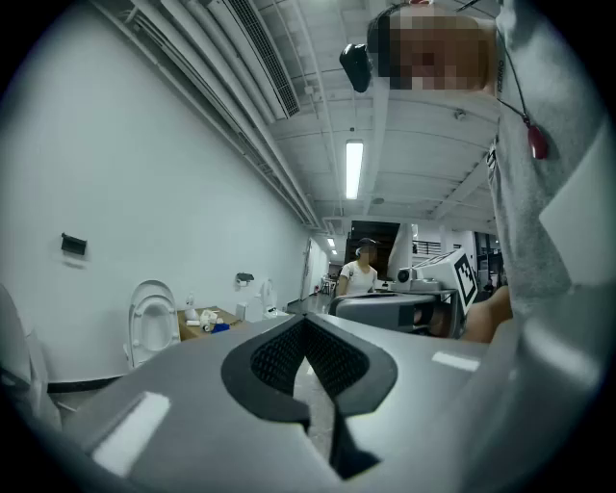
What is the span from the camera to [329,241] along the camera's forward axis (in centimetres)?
477.0

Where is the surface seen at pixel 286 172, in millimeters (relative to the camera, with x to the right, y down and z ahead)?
(-250, -992, 1908)

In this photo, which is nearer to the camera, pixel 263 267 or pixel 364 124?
pixel 364 124

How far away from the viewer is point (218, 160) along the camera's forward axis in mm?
1334

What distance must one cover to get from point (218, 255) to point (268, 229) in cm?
108.9

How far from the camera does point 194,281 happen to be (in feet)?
3.969

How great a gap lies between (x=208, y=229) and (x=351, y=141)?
5.813ft

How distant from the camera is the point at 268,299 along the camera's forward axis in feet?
7.686

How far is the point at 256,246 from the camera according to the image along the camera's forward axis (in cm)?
218.1

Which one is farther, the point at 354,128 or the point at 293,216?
the point at 293,216

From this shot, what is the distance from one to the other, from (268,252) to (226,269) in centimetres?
95.5

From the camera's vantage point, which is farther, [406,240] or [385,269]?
[385,269]

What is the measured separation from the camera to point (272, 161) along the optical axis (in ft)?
5.672

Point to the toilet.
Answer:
(151, 323)

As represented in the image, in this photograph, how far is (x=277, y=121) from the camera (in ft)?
4.902

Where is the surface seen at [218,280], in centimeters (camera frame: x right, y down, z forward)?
(-98.6, 43.4, 150.9)

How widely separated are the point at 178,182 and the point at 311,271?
4.240 m

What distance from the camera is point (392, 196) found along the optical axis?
2586mm
